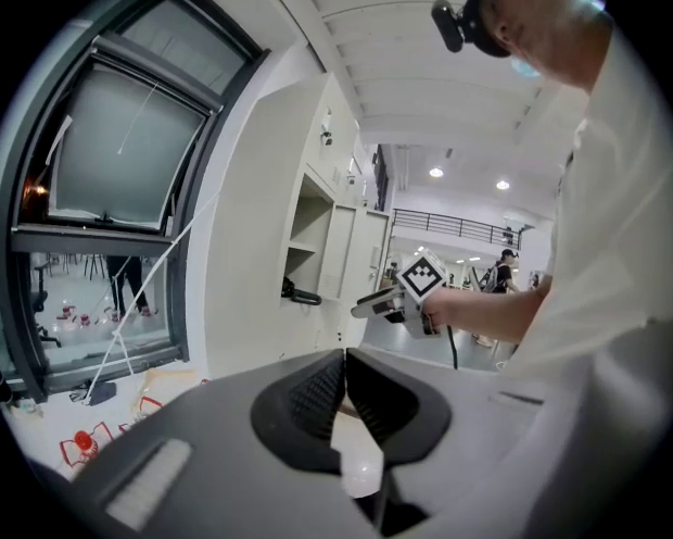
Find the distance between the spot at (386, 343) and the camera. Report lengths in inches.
Roughly 70.0 inches.
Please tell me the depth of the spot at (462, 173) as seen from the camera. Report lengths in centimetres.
Roughly 416.7 centimetres.
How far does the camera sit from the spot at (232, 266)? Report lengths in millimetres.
Roughly 515 millimetres.
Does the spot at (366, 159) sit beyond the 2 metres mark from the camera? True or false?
False.
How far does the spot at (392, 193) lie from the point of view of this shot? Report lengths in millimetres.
Roughly 5819 millimetres.
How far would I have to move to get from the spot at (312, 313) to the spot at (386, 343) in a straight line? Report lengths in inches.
Roughly 58.1 inches.
